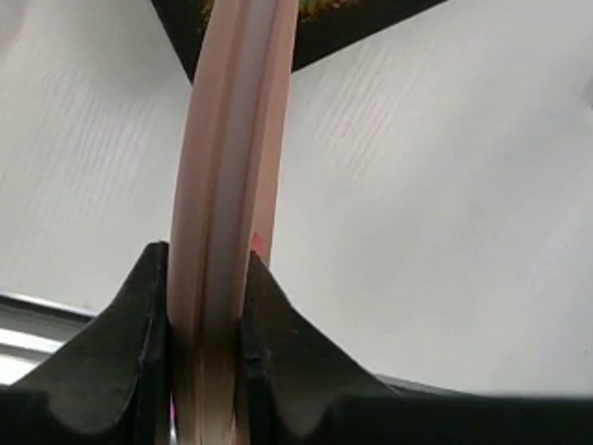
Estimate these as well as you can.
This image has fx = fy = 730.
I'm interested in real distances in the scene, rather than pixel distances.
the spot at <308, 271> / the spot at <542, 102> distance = 165 mm.
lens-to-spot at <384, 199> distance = 426 mm.
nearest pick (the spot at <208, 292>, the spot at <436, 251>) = The spot at <208, 292>.
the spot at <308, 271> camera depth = 437 mm.
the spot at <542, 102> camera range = 424 mm.
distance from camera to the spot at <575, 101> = 431 mm.
